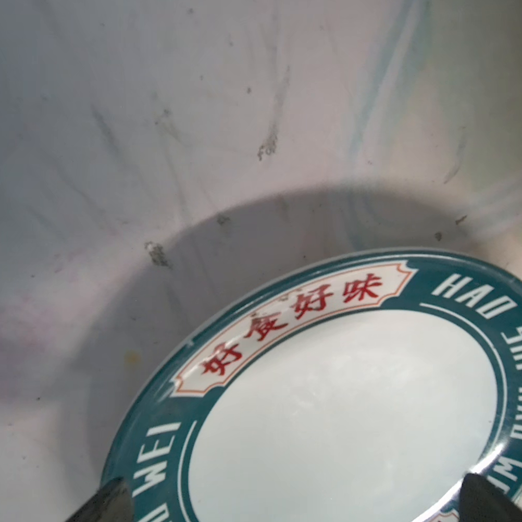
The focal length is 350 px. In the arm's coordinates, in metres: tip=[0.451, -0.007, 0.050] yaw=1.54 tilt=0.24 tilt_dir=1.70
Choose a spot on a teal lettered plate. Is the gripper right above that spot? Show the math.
Teal lettered plate: pixel (374, 380)
Going straight down, the gripper lands at: (267, 400)
Offset right in the image ≈ 0.042 m
Offset up in the image ≈ -0.001 m
Image right, in the arm's axes = (cos(yaw), sin(yaw)) = (cos(1.54), sin(1.54)) = (0.031, 1.000)
Image up, in the arm's axes = (-sin(yaw), cos(yaw)) = (-1.000, 0.031)
Move = offset right × image right + offset up × image up = 0.042 × (0.031, 1.000) + (-0.001) × (-1.000, 0.031) = (0.002, 0.042) m
Goal = tip + move = (0.451, -0.007) + (0.002, 0.042) = (0.453, 0.035) m
Distance to move = √(0.002² + 0.042²) = 0.042 m
Lined up (within 0.02 m)? 0.042 ≥ 0.02, so no
